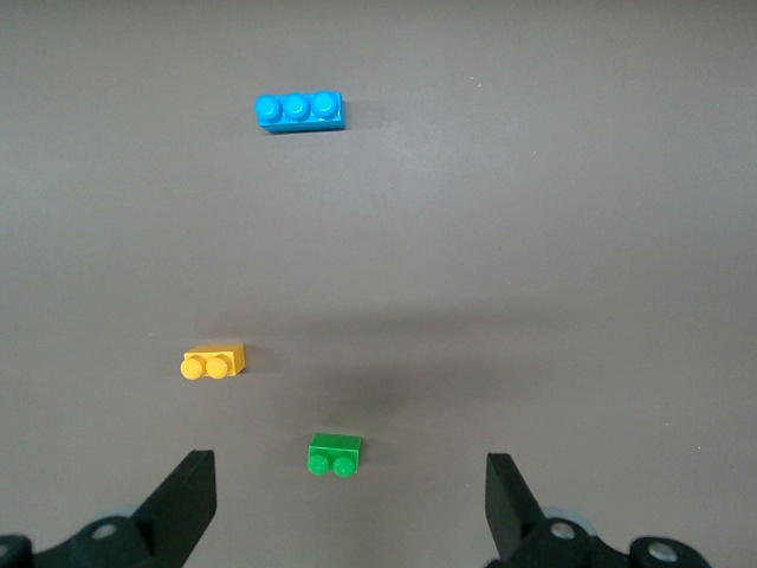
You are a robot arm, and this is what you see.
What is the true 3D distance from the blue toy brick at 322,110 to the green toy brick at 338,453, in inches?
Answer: About 15.9 inches apart.
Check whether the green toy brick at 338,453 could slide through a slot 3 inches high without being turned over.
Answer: yep
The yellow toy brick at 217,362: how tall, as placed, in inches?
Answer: Its top is 2.0 inches up.
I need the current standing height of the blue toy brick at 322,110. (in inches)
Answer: Its top is 2.2 inches up.
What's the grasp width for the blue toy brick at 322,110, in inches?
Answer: Maybe 1.7 inches.
